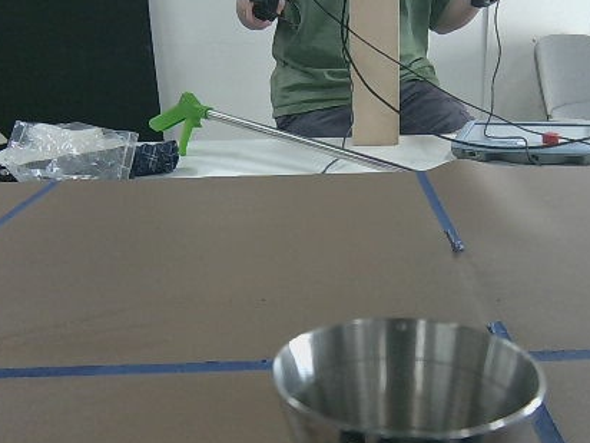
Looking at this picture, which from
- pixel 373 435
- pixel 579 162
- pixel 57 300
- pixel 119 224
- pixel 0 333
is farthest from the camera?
pixel 579 162

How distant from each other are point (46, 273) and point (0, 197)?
9.49 inches

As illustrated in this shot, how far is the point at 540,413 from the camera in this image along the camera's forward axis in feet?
1.005

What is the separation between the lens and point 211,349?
15.14 inches

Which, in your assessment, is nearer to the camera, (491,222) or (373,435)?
(373,435)

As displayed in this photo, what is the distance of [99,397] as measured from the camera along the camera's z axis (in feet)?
1.128

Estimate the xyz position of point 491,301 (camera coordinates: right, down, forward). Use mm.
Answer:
(127, 52, 420)

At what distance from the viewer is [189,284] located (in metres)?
0.473

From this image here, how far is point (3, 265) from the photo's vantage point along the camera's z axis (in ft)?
1.733

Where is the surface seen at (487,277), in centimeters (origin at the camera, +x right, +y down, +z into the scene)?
(13.5, 3.9, 45.7)

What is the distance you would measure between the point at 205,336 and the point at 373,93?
0.976m

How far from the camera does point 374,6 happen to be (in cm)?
125.5

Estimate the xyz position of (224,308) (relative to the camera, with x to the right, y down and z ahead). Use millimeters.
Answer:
(-45, 56, 432)

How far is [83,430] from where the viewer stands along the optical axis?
31.8 cm

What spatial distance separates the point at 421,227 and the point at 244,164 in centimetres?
70.8

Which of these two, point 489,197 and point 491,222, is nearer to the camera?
point 491,222

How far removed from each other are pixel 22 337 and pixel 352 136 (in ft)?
3.283

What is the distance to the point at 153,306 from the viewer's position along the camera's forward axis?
0.443m

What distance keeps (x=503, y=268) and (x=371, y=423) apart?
291mm

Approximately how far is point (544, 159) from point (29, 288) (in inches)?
35.68

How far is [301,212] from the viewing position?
615 mm

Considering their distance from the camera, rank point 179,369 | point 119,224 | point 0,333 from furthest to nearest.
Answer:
1. point 119,224
2. point 0,333
3. point 179,369
